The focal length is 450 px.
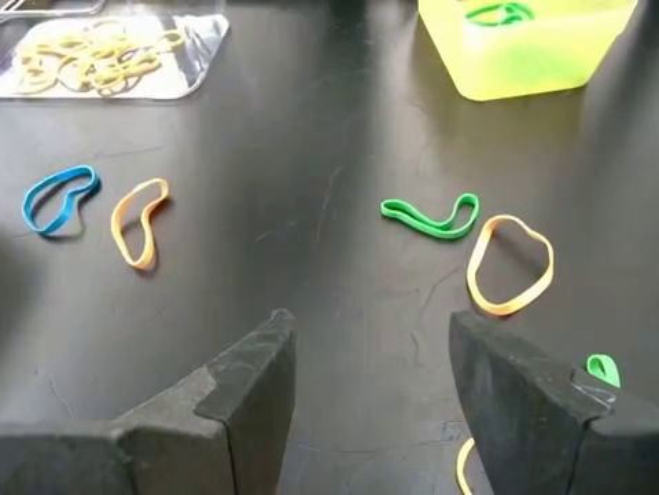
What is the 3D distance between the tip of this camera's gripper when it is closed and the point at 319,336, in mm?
146

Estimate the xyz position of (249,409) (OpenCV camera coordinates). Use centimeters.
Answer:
(-1.2, 2.4, 6.7)

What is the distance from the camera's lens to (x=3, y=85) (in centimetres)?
43.0

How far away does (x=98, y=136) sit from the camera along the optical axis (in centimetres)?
37.9

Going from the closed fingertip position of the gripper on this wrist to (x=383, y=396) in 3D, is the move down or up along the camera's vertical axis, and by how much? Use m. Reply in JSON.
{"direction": "down", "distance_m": 0.057}

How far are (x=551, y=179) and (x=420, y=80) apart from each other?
0.147 metres

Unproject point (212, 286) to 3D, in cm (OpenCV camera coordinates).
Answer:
(-7.3, 2.4, 27.8)

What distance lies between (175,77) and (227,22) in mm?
102

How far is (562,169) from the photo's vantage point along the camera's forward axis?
1.018 ft

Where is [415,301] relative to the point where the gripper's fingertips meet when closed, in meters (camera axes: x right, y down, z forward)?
(0.039, 0.012, 0.150)

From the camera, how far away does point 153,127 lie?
0.380m

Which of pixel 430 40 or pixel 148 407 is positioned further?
pixel 430 40

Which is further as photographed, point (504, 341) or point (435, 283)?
point (435, 283)

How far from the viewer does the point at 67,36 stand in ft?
1.524

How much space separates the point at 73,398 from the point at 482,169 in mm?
295

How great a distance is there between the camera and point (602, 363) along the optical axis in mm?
220

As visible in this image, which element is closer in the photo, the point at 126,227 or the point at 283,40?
the point at 126,227

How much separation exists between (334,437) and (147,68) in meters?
0.378

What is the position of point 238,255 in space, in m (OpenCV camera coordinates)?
(-0.059, 0.005, 0.290)

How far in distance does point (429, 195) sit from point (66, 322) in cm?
24.6

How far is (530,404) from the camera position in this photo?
0.069 metres

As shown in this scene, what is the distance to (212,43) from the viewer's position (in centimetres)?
43.9

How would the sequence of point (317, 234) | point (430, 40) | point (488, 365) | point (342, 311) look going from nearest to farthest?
1. point (488, 365)
2. point (342, 311)
3. point (317, 234)
4. point (430, 40)

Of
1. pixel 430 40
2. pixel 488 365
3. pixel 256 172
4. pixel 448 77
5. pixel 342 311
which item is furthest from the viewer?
pixel 430 40

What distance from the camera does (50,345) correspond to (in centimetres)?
26.3

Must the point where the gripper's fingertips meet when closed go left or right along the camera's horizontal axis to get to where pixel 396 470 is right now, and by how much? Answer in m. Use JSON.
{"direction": "right", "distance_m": 0.020}

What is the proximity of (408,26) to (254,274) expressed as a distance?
0.312 meters
